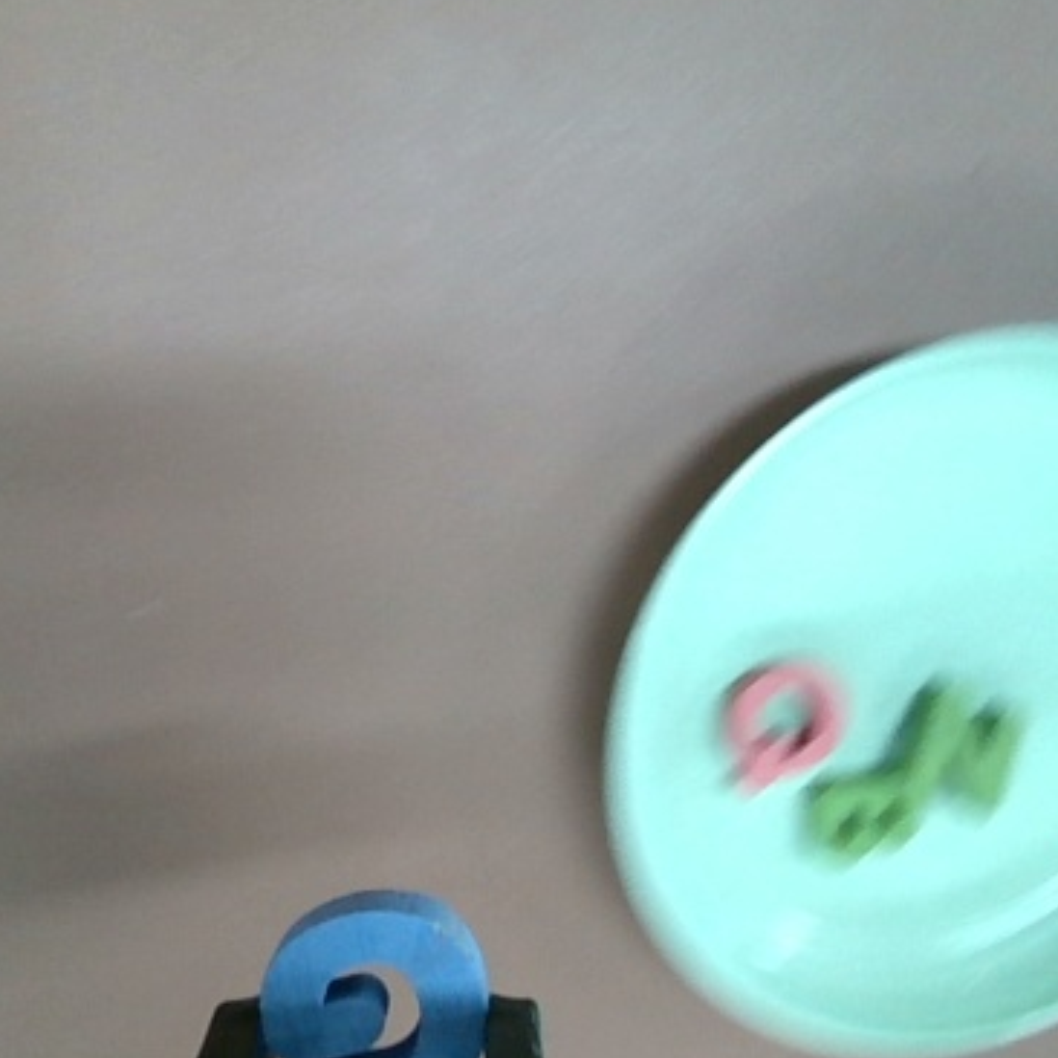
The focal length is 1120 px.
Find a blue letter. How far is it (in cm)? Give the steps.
Pixel: (368, 1010)
Endpoints: (261, 1010), (487, 1010)
Span in the image = 487 − 261 = 226 px
Physical span ≈ 3.0 cm
Depth = focal length × physical span ÷ span in the image = 1120 × 3.0 ÷ 226 = 14.9 cm
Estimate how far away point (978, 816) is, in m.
0.320
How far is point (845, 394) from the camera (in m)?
0.262
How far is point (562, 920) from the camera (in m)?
0.317
